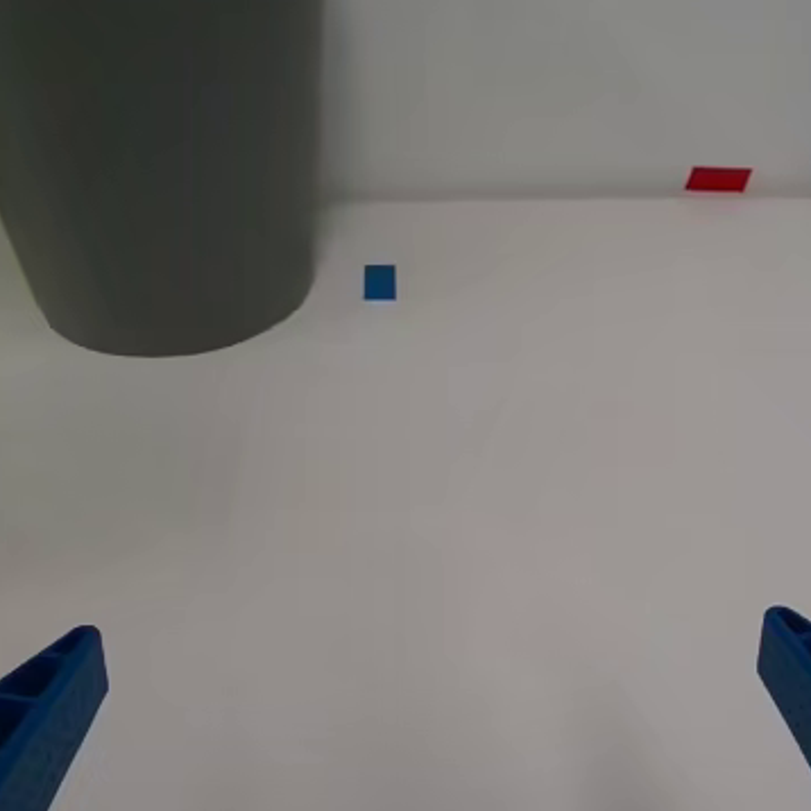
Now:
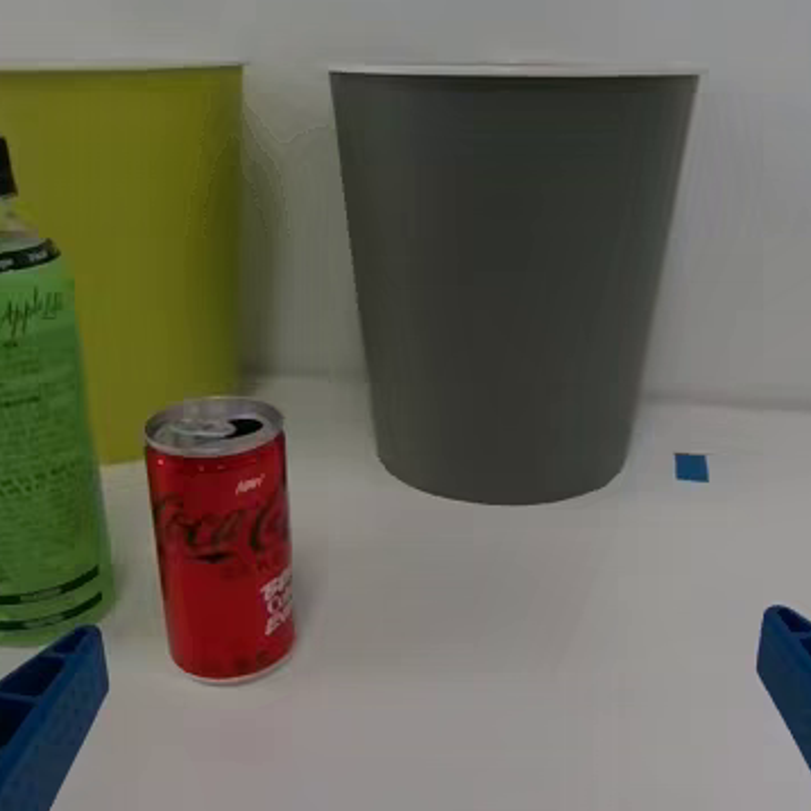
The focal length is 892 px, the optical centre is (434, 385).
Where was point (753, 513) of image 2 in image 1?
[435, 329]
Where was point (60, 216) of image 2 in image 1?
out of view
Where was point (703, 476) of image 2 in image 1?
[391, 293]
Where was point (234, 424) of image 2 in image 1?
out of view
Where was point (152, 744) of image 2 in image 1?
out of view
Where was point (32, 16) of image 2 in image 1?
out of view
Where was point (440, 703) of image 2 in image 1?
[99, 610]
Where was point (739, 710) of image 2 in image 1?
[399, 562]
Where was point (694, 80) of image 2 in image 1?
out of view
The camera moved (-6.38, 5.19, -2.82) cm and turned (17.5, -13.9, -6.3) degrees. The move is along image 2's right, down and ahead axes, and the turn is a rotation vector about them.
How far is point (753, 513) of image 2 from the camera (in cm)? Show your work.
In image 1: (435, 329)
Lens distortion: small
Corrected for the turn = (435, 329) rotated by (-17.5, 13.9, 6.3) degrees = (651, 622)
Shift in y = 622 - 513 = 109 px
Pixels from centre = 622 - 385 = 237 px
Depth = (focal length * move down - pixels from centre * move ahead) / shift = (892 * 5.19 - 237 * (-2.82)) / 109 = (4629.48 - (-668.34)) / 109 = 5297.82 / 109 = 48.6 cm
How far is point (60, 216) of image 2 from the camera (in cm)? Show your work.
In image 1: out of view, so can't triangulate
Depth: about 46.5 cm
